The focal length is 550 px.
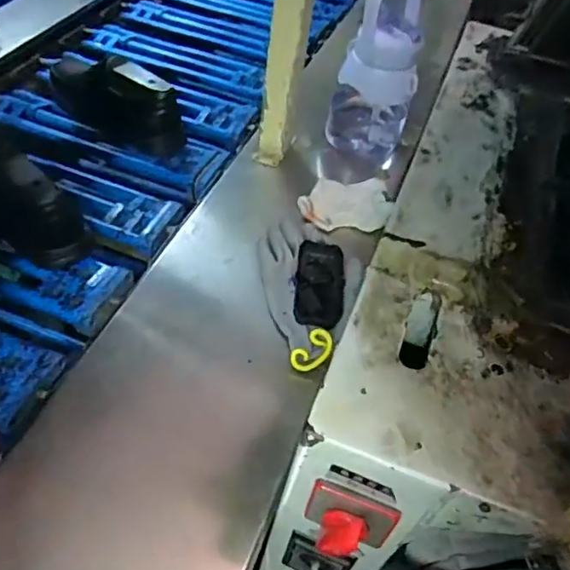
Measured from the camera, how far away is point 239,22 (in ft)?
3.93

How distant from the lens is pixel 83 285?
635 millimetres

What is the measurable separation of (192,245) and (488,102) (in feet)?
1.27

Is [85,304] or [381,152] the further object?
[381,152]

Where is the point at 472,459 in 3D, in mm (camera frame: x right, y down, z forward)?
(115, 108, 341)

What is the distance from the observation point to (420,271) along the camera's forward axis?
455 mm

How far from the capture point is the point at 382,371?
14.97 inches

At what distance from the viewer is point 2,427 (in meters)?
0.51

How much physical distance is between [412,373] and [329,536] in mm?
127

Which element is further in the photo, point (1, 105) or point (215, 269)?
point (1, 105)

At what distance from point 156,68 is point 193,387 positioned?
678mm

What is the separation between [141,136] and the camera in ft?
2.75

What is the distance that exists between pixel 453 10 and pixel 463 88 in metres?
0.87

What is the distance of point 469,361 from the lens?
39.7 centimetres

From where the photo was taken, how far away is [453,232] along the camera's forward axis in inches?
19.56

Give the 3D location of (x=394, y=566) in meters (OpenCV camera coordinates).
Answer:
(0.126, 0.327, 0.626)

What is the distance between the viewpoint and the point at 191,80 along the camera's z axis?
100.0cm

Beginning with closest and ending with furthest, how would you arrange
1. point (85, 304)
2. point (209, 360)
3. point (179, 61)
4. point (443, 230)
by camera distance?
1. point (443, 230)
2. point (209, 360)
3. point (85, 304)
4. point (179, 61)

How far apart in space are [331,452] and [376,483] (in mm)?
37

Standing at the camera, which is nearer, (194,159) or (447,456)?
(447,456)

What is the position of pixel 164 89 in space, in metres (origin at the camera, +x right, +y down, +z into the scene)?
(-0.170, -0.274, 0.790)

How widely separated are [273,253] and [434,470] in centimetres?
36.9

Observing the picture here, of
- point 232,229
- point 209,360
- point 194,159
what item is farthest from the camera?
point 194,159
